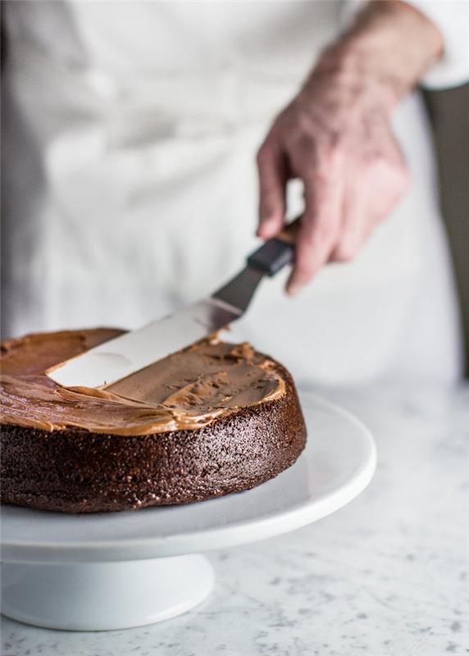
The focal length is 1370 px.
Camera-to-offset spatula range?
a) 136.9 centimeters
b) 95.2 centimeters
b) 95.2 centimeters
